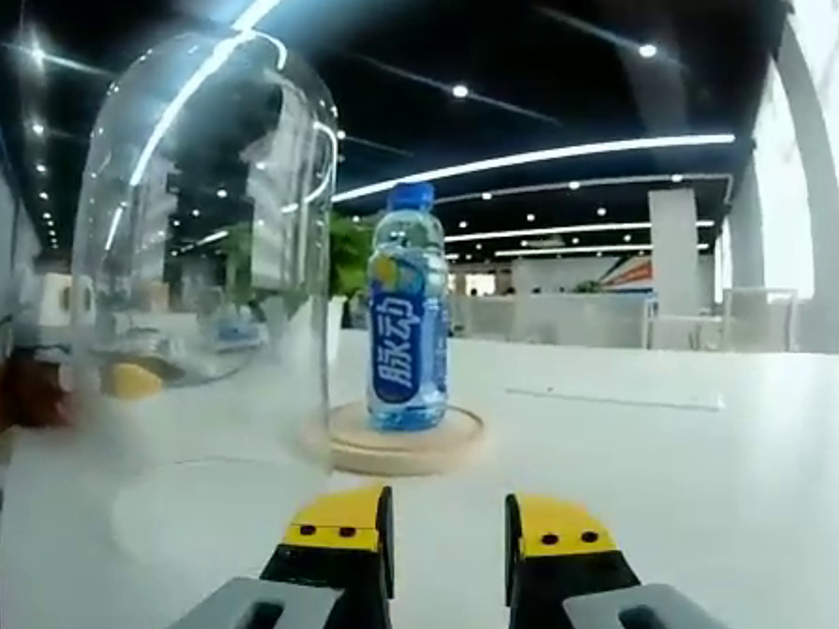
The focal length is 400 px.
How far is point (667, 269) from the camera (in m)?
4.281
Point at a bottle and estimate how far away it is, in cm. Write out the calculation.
Pixel: (408, 267)
Opposite edges: (370, 306), (445, 307)
Size in the image = √((445 - 370)² + (307 - 306)²) = 75 px
True size ≈ 6.1 cm
Depth = focal length × true size / size in the image = 400 × 6.1 / 75 = 32.5 cm
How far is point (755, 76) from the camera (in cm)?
231.5
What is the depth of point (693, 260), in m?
4.117
